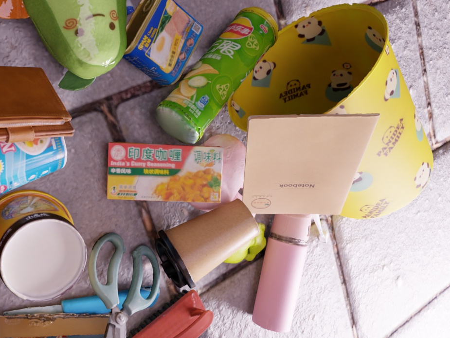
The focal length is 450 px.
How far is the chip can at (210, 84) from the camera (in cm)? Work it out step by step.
Opposite edges: (265, 10), (168, 134)
Actual span across the line of sight ~ 21.9 cm
Span in pixels = sqrt((265 - 168)**2 + (134 - 10)**2) = 157 px
Distance from the camera = focal length * actual span / span in pixels = 450 * 21.9 / 157 = 62.8 cm
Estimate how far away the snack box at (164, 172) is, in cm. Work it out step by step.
Opposite edges: (107, 170), (222, 175)
Actual span across the line of sight ~ 15.7 cm
Span in pixels = sqrt((222 - 107)**2 + (175 - 170)**2) = 115 px
Distance from the camera = focal length * actual span / span in pixels = 450 * 15.7 / 115 = 61.4 cm
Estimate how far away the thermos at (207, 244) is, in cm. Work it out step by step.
Opposite edges: (161, 265), (257, 225)
Actual span across the line of sight ~ 14.9 cm
Span in pixels = sqrt((257 - 161)**2 + (265 - 225)**2) = 104 px
Distance from the camera = focal length * actual span / span in pixels = 450 * 14.9 / 104 = 64.5 cm
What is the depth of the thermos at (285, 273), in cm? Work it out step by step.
Opposite edges: (294, 214), (269, 330)
Actual span across the line of sight ~ 20.0 cm
Span in pixels = sqrt((294 - 269)**2 + (330 - 214)**2) = 119 px
Distance from the camera = focal length * actual span / span in pixels = 450 * 20.0 / 119 = 75.6 cm
